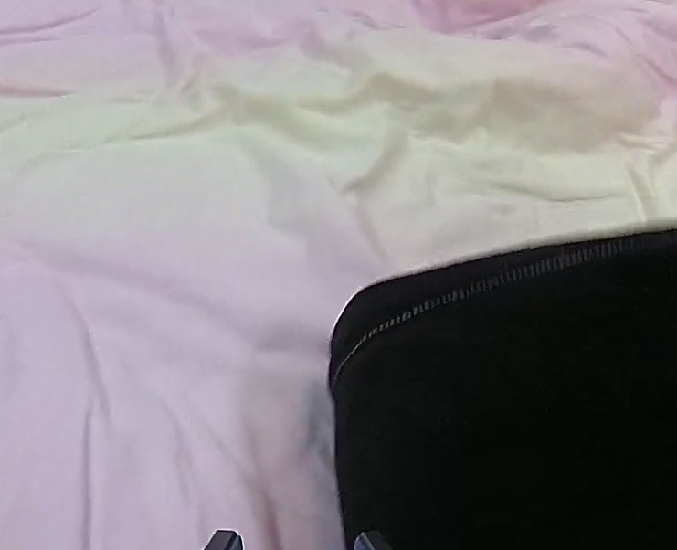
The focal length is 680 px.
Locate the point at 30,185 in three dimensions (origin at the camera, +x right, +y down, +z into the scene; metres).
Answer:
(-0.204, -0.065, 0.418)

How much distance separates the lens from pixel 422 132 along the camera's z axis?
0.524m

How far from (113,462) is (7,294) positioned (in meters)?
0.128

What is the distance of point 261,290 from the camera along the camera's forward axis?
38.9cm

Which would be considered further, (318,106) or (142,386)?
(318,106)

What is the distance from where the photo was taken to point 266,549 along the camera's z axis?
275mm

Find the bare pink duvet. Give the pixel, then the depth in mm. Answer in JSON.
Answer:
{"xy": [22, 230], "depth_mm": 385}

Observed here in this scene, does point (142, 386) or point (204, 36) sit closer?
point (142, 386)

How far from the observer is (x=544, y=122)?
572 mm

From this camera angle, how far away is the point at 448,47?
1.820ft

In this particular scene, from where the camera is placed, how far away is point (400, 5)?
2.632 feet

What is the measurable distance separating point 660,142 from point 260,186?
44.9cm

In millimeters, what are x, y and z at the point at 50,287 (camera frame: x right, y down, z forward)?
(-163, 4, 358)

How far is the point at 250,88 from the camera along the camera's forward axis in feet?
1.693

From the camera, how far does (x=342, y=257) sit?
0.415m

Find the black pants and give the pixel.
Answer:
(616, 431)

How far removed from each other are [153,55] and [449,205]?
0.293 metres

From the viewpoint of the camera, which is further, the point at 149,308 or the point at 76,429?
the point at 149,308

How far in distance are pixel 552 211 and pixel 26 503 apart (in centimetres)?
43.6
